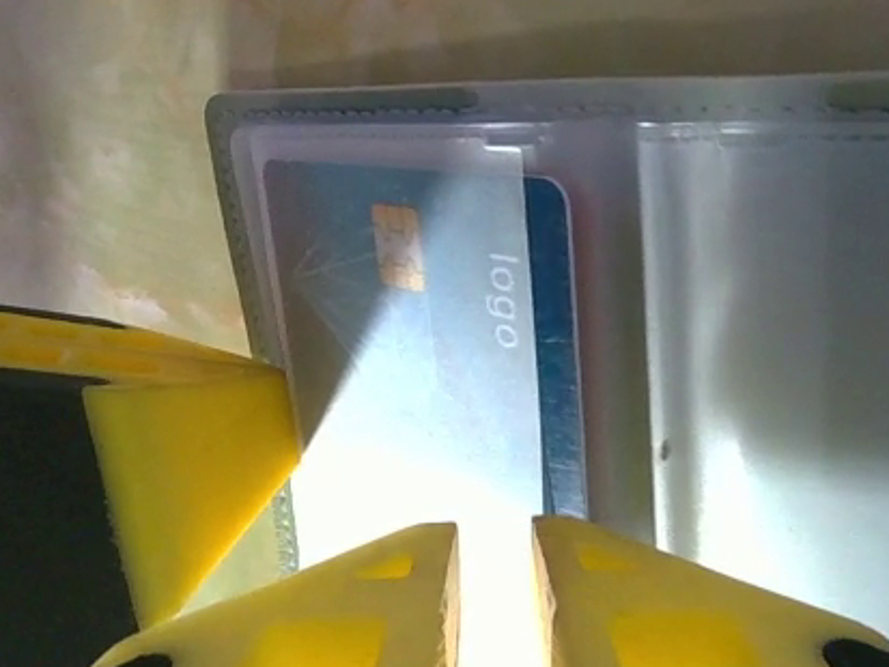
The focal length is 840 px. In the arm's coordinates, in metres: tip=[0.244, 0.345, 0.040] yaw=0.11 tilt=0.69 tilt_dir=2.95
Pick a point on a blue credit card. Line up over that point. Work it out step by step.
Blue credit card: at (427, 278)
Where the gripper would land: (603, 470)
Offset right in the picture ~ -0.029 m
Offset up in the picture ~ 0.022 m
Picture right, in the arm's axes = (cos(yaw), sin(yaw)) = (cos(0.11), sin(0.11)) = (0.994, 0.110)
Picture up, in the arm's axes = (-sin(yaw), cos(yaw)) = (-0.110, 0.994)
Move = offset right * picture right + offset up * picture up = -0.029 * (0.994, 0.110) + 0.022 * (-0.110, 0.994) = (-0.031, 0.019) m
Goal = tip + move = (0.244, 0.345) + (-0.031, 0.019) = (0.213, 0.364) m
Distance to move = sqrt((-0.031)**2 + 0.019**2) = 0.036 m
Lined up to begin with (within 0.02 m)? 0.036 >= 0.02, so no
